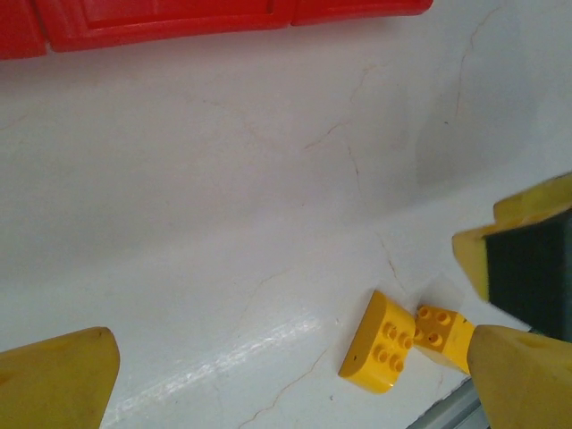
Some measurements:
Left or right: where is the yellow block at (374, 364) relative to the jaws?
Right
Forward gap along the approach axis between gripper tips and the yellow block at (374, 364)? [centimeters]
9.1 cm
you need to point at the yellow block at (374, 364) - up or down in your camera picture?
Down
